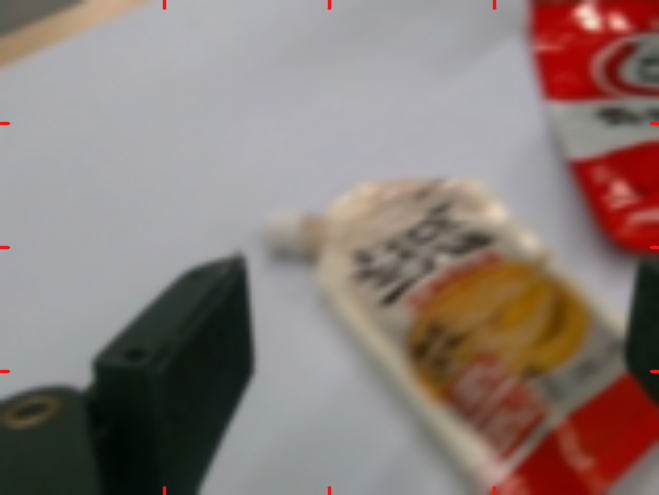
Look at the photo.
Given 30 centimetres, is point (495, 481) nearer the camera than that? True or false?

True

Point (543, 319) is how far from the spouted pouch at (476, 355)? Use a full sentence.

Going straight from the spouted pouch at (476, 355) to point (543, 319) covers 3.0 centimetres.

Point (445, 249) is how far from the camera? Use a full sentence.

Looking through the camera, point (445, 249) is about 21.3 centimetres away.

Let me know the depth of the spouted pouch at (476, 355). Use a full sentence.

In this image, the depth of the spouted pouch at (476, 355) is roughly 17.5 centimetres.

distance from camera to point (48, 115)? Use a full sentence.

Measured from the camera, point (48, 115) is 32.7 centimetres away.

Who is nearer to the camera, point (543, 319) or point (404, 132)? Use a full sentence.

Of the two, point (543, 319) and point (404, 132), the one nearest the camera is point (543, 319).

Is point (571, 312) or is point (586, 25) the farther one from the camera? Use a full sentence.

Comparing how far point (571, 312) and point (586, 25) are from the camera, the farther is point (586, 25).

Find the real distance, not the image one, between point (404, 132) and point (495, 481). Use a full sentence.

Point (495, 481) lies at a distance from point (404, 132) of about 18.8 centimetres.

